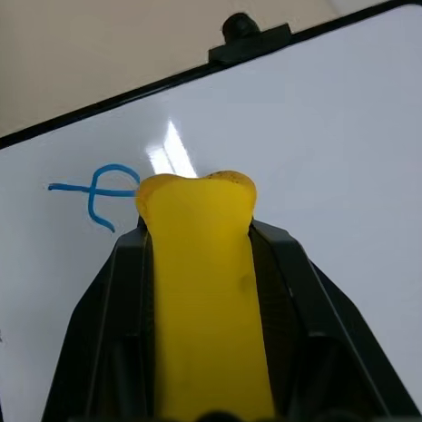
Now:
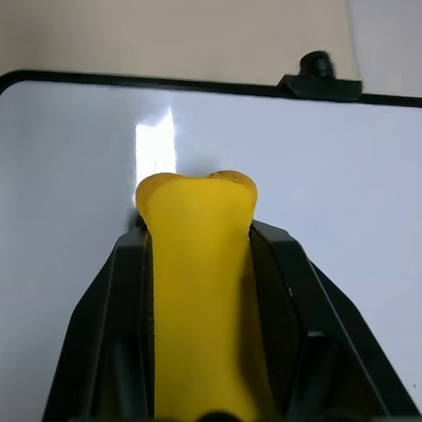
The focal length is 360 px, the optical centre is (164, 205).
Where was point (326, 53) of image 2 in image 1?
[243, 13]
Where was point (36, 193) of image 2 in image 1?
[19, 242]
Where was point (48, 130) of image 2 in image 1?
[12, 185]
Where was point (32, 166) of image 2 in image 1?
[8, 221]
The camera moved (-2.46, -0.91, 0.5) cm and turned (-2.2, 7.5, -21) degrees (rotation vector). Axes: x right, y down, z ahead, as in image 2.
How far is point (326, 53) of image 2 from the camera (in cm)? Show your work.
In image 1: (243, 13)
Lens distortion: small
With the camera's turn undone = (243, 13) rotated by (2.2, -7.5, 21) degrees = (261, 34)
Parallax in x = 261 - 326 = -65 px
Pixels from centre = 261 - 164 = 97 px
Depth = (focal length * move right - pixels from centre * move ahead) / parallax = (360 * (-2.46) - 97 * 0.5) / (-65) = (-885.6 - 48.5) / (-65) = -934.1 / (-65) = 14.4 cm
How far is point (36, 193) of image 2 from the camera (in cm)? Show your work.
In image 1: (19, 242)
Lens distortion: small
With the camera's turn undone = (19, 242) rotated by (2.2, -7.5, 21) degrees = (-40, 164)
Parallax in x = -40 - 36 = -76 px
Pixels from centre = -40 - 164 = -204 px
Depth = (focal length * move right - pixels from centre * move ahead) / parallax = (360 * (-2.46) - (-204) * 0.5) / (-76) = (-885.6 - (-102)) / (-76) = -783.6 / (-76) = 10.3 cm
